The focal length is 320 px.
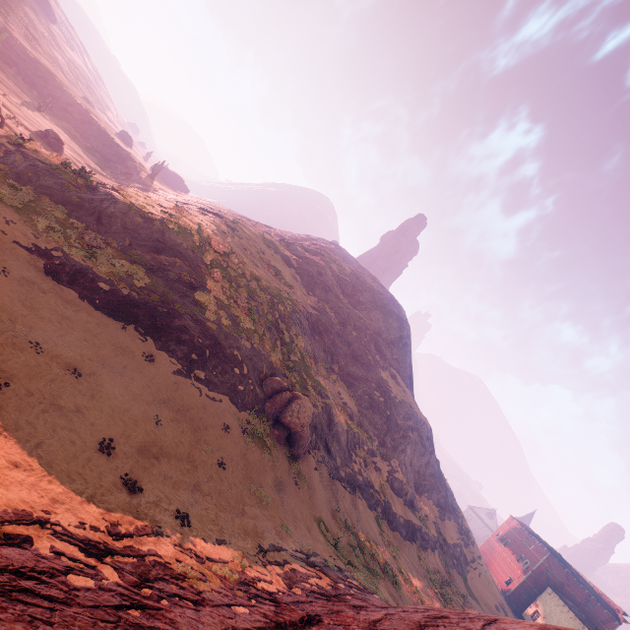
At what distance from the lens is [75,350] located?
12492mm

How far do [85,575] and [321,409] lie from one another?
22409 millimetres

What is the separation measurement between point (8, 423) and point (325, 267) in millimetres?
45906

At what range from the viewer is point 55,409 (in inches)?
383

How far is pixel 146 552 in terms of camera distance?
24.6ft

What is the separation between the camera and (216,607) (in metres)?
6.81

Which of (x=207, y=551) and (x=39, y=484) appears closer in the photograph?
(x=39, y=484)

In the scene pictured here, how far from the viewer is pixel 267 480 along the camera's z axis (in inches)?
676

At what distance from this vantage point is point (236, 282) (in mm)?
26656

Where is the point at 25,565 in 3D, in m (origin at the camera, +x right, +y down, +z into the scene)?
(-4.76, 4.11, 5.17)

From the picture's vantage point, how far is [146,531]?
27.3 feet

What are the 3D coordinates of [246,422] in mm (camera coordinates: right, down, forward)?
(-4147, 6534, 19094)

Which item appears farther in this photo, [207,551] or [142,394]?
[142,394]

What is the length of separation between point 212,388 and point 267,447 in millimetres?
5065

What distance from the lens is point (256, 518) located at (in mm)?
13680

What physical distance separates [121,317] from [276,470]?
12191mm

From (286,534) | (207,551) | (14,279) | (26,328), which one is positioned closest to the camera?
(207,551)

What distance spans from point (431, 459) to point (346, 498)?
27271 mm

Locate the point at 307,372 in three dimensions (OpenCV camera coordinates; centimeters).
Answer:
(-69, 535, 2925)

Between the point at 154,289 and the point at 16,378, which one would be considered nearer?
the point at 16,378

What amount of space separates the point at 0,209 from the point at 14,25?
2809 inches

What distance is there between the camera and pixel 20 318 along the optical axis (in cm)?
1138

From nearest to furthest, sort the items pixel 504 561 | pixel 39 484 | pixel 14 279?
1. pixel 39 484
2. pixel 14 279
3. pixel 504 561
